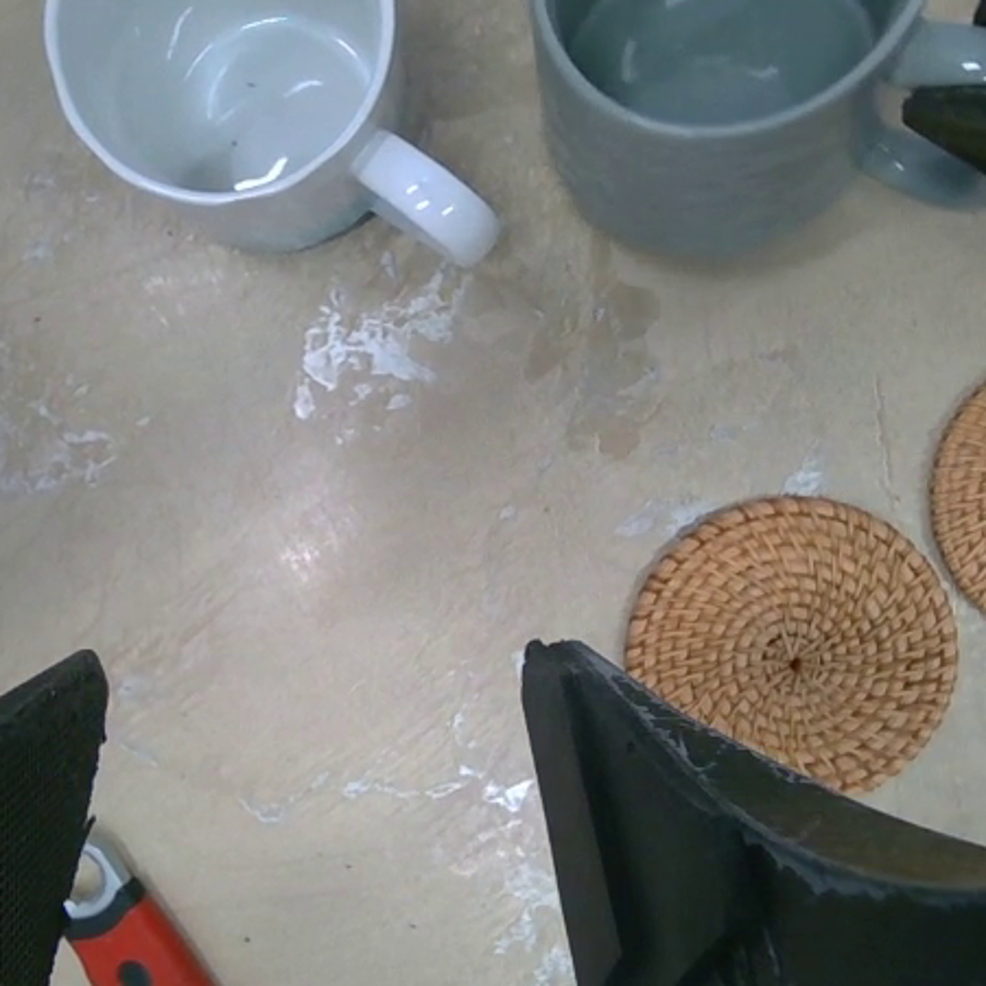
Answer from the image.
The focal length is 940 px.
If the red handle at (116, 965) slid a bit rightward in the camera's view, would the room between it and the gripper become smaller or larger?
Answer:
smaller
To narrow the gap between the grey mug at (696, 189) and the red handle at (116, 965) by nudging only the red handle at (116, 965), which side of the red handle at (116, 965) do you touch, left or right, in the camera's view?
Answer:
left
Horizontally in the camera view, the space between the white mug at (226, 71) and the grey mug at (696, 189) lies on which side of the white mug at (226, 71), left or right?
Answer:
right
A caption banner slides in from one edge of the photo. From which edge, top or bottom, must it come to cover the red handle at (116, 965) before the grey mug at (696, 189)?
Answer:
bottom
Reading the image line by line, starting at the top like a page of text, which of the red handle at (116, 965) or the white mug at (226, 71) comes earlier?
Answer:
the white mug
